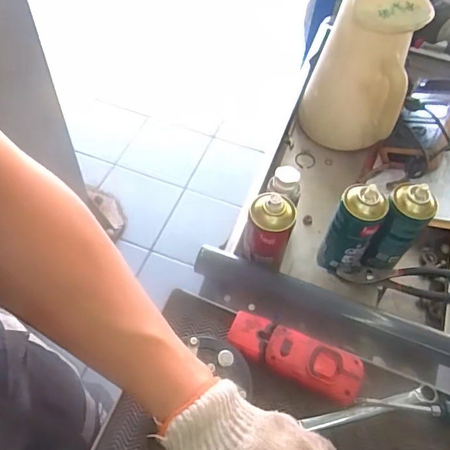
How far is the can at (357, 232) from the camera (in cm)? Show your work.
Edge pixels: (374, 185), (329, 271)
Real size ≈ 14.3 cm
Size in the image = sqrt((374 - 329)^2 + (271 - 185)^2) = 97 px
Focal length ≈ 450 px
Depth = focal length * real size / size in the image = 450 * 14.3 / 97 = 66.3 cm
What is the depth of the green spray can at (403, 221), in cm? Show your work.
Edge pixels: (422, 183), (384, 269)
Real size ≈ 13.8 cm
Size in the image = sqrt((422 - 384)^2 + (269 - 183)^2) = 94 px
Depth = focal length * real size / size in the image = 450 * 13.8 / 94 = 66.1 cm
